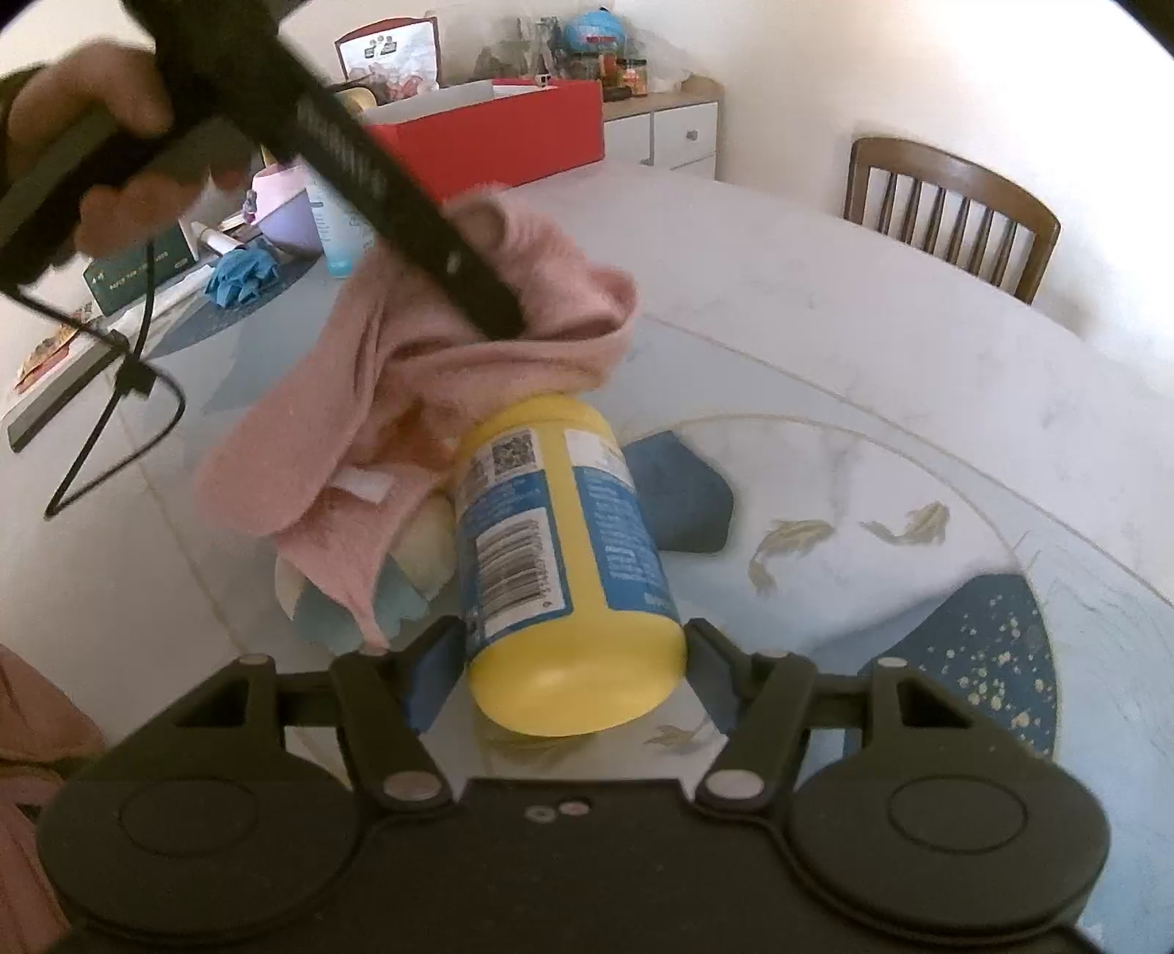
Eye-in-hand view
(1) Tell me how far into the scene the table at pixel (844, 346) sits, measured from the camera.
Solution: 304 mm.
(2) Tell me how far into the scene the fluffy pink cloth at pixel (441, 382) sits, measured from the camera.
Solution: 173 mm.
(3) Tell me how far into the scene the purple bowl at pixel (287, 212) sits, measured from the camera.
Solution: 387 mm.
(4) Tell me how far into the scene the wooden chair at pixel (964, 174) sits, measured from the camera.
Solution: 699 mm.
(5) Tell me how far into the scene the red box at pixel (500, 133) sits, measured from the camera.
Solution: 465 mm.
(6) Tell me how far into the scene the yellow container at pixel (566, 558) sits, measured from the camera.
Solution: 129 mm.
